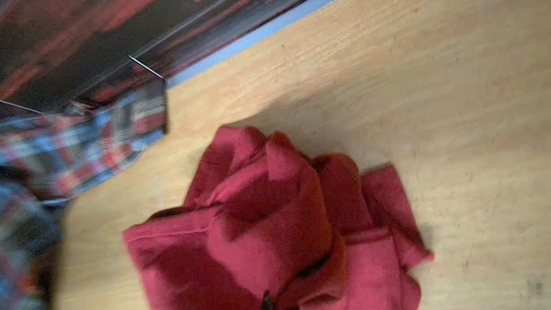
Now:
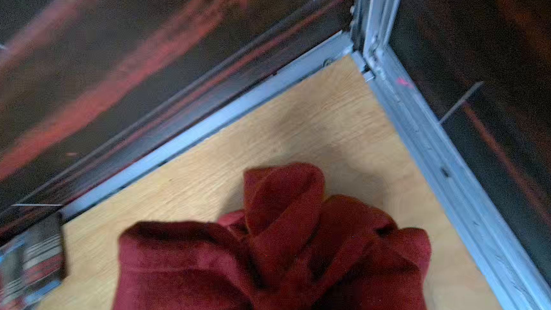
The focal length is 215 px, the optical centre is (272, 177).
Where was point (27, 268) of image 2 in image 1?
[135, 120]
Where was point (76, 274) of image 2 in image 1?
[176, 132]
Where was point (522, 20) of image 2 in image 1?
out of view
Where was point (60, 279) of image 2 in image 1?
[163, 133]
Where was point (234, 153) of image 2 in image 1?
[362, 15]
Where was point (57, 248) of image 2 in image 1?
[162, 107]
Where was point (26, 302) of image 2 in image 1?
[132, 148]
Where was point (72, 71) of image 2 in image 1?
out of view
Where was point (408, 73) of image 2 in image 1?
out of view
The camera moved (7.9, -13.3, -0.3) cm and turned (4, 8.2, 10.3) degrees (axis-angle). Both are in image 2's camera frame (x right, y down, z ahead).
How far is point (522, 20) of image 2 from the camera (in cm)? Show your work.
Same point in image 1: out of view, so can't triangulate
Depth by eye ≈ 12.5 cm
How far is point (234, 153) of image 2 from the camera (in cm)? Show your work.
Same point in image 1: (362, 15)
Lens distortion: small, but non-square pixels can throw off triangulation
Depth by eye ≈ 25.8 cm
